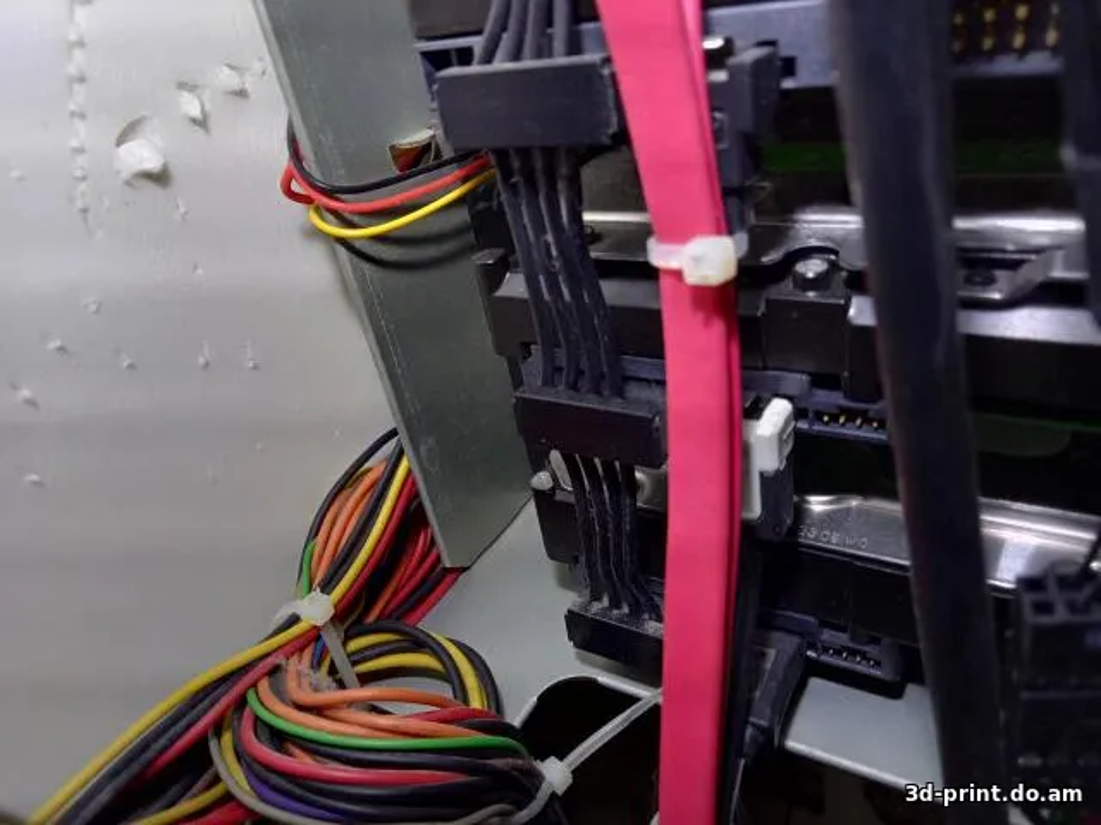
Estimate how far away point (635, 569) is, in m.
0.141
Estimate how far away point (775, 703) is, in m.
0.139
